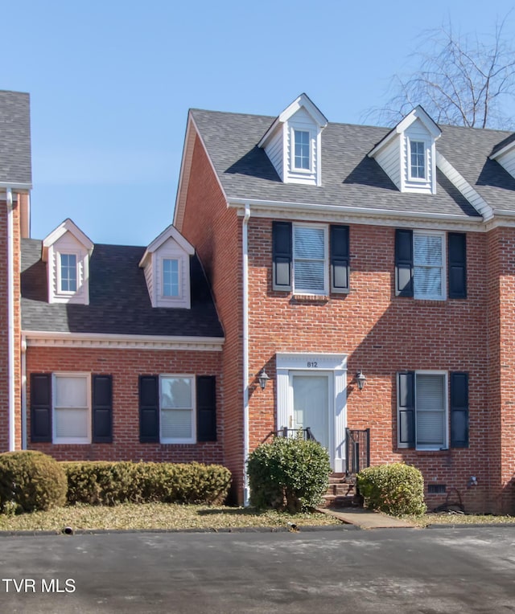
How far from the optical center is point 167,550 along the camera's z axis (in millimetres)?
13484

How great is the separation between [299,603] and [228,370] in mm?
10799

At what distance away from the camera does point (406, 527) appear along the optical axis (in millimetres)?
16688

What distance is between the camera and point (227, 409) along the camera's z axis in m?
21.4

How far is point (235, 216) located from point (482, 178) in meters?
6.46

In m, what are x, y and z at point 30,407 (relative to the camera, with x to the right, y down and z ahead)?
(-4.81, 2.12, 20.34)

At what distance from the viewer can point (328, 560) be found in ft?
43.1

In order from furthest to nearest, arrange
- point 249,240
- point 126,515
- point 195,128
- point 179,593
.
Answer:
point 195,128
point 249,240
point 126,515
point 179,593

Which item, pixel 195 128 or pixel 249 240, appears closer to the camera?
pixel 249 240

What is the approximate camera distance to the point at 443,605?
10883mm

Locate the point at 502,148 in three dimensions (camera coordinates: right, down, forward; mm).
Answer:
(6102, -3958, 23953)

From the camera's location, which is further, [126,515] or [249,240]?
[249,240]

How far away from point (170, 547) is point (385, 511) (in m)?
5.98

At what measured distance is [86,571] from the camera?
38.7 ft

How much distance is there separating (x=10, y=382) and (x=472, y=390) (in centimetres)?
1007

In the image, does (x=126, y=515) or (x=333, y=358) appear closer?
(x=126, y=515)

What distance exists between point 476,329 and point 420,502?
493 centimetres

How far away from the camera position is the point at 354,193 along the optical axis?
2203 centimetres

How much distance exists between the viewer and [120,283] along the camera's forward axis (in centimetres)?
2297

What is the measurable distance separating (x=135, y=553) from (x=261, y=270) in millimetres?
8735

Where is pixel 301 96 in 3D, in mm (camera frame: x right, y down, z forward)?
(1001, -4803, 21953)

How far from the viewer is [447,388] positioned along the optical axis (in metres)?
21.5

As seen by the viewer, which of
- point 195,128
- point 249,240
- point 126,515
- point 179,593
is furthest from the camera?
point 195,128
